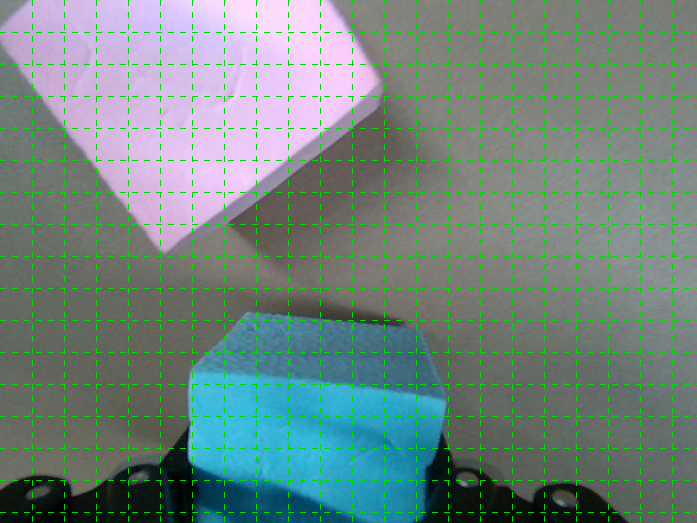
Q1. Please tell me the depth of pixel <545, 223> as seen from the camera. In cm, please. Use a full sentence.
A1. The estimated depth of pixel <545, 223> from the camera is 17.5 centimeters.

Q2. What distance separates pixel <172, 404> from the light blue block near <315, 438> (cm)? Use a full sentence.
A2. The distance of pixel <172, 404> from the light blue block near <315, 438> is about 9.1 centimeters.

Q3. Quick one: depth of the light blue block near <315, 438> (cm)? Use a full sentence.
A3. The distance from the camera to the light blue block near <315, 438> comes out to 11.9 centimeters.

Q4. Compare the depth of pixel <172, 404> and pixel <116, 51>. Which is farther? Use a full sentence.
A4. Of the two, pixel <172, 404> and pixel <116, 51>, the farther is pixel <172, 404>.

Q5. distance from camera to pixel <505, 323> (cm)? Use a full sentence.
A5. Pixel <505, 323> appears at a camera distance of 18.1 centimeters.

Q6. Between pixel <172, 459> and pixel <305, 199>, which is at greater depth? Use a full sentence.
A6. Of pixel <172, 459> and pixel <305, 199>, the camera is farther from pixel <305, 199>.

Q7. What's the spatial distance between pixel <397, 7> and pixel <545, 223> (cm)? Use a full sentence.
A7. Pixel <397, 7> and pixel <545, 223> sit about 8.7 centimeters from each other.

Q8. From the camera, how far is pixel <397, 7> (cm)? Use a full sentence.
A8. The image puts pixel <397, 7> at a depth of 16.4 centimeters.

